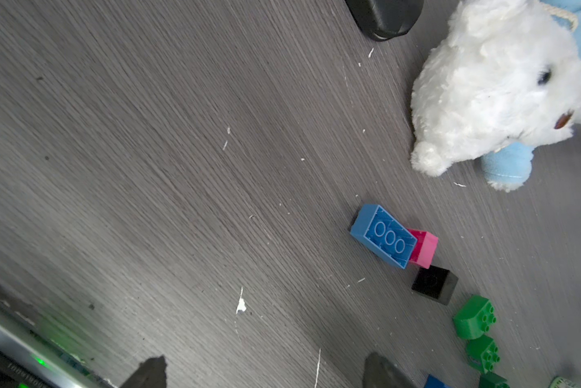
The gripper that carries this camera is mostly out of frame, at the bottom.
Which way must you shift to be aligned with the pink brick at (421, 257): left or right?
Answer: right
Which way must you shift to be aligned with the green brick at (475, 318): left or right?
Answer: right
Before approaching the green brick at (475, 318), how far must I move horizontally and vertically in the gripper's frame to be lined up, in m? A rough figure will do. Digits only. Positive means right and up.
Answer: (0.26, -0.16)
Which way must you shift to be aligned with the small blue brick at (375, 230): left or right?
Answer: right
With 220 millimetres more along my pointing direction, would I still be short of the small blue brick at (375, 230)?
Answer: Nope.
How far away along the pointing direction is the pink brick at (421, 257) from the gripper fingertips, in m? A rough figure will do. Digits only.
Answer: 0.16
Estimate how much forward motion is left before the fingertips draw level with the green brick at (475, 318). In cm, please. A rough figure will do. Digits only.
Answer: 18
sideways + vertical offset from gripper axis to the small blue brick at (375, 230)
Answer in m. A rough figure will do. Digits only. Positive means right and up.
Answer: (0.10, -0.03)
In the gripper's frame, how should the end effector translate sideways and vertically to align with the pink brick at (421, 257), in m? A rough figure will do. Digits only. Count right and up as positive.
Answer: (0.15, -0.06)
